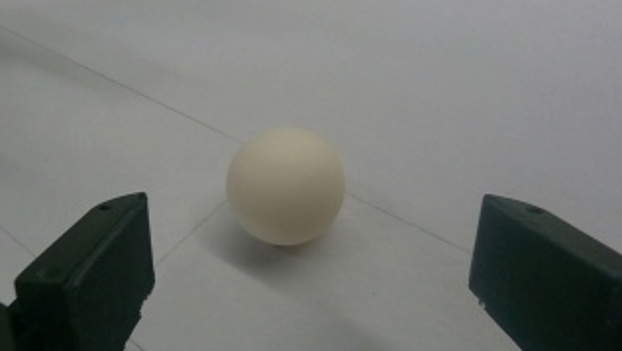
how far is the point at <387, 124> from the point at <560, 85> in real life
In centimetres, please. 9.9 centimeters.
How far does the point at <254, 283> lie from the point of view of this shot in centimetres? 14.2 centimeters.
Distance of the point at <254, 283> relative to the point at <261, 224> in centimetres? 2.4 centimeters.
